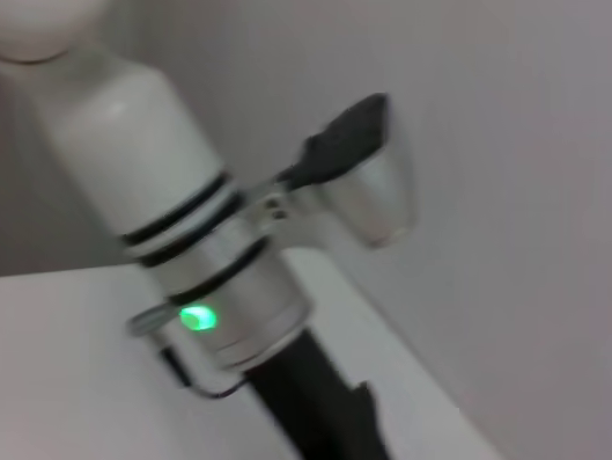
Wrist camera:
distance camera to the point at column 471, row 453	62 centimetres
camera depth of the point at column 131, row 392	59 centimetres
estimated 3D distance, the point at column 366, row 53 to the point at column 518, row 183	22 centimetres
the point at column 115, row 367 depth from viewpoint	61 centimetres
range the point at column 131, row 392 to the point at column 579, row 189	39 centimetres
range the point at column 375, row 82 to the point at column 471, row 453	36 centimetres
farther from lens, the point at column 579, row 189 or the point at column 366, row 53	the point at column 366, row 53
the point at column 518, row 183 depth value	56 centimetres
